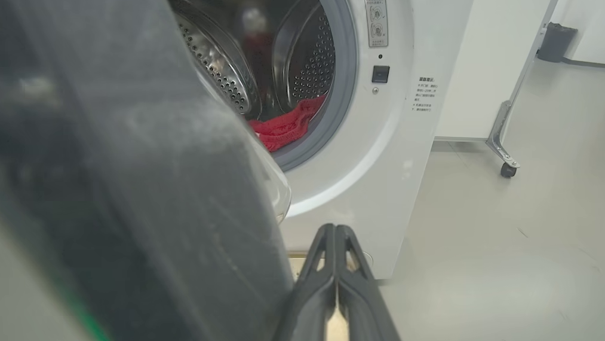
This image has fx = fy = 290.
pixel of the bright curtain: not in this picture
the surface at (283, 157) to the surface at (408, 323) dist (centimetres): 43
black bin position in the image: (556, 42)
